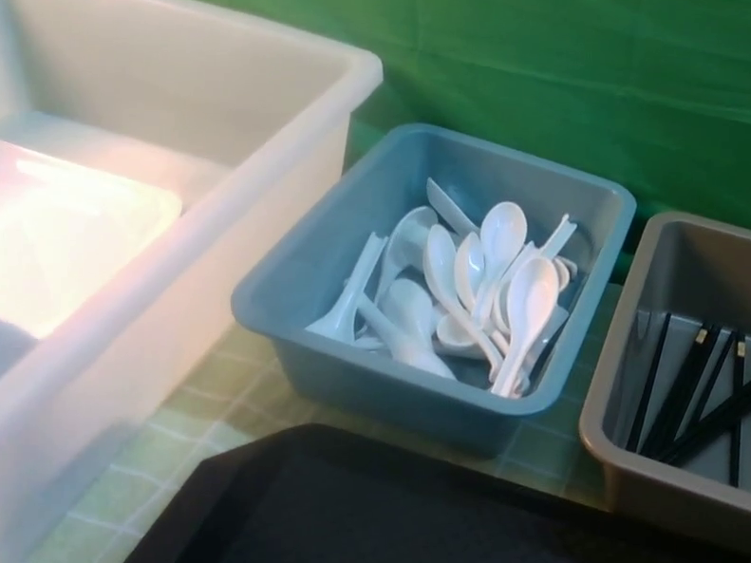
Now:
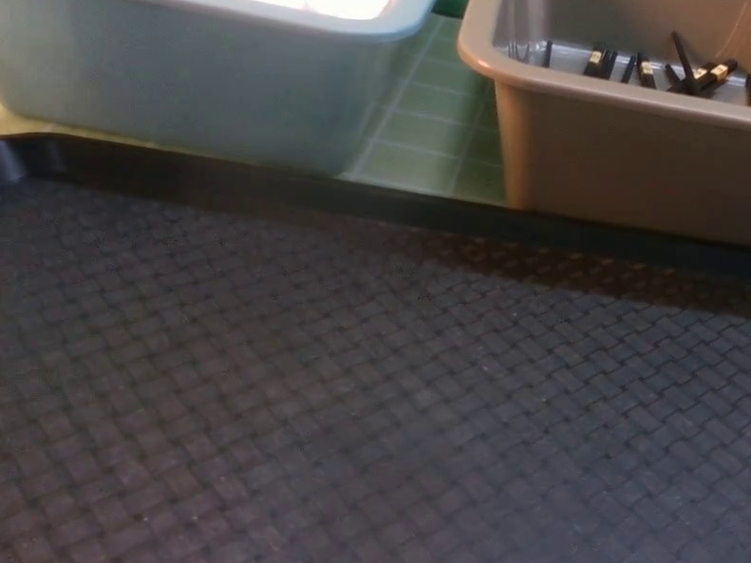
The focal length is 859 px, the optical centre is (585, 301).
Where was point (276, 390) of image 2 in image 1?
out of view
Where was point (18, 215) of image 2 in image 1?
[296, 484]
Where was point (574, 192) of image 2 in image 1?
[649, 513]
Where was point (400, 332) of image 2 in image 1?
out of view
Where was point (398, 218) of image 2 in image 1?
[528, 507]
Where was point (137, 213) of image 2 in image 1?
[365, 487]
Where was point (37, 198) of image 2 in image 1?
[307, 468]
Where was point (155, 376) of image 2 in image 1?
out of view
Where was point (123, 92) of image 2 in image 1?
[366, 399]
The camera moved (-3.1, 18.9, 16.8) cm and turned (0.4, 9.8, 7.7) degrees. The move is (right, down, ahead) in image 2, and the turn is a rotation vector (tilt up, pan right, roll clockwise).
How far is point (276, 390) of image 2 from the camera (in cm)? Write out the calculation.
In image 1: out of view, so can't triangulate
Depth ≈ 29.7 cm
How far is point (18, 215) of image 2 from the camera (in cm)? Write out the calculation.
In image 1: (296, 484)
Lens distortion: small
Without the rotation = (296, 484) rotated by (-0.4, -9.8, -7.7) degrees = (151, 554)
Parallax in y = 554 - 215 = 339 px
Pixels from centre = 554 - 301 = 253 px
Depth = (focal length · move down - pixels from centre · move ahead) / parallax = (859 · 18.9 - 253 · 16.8) / 339 = (16235.1 - 4250.4) / 339 = 11984.7 / 339 = 35.4 cm
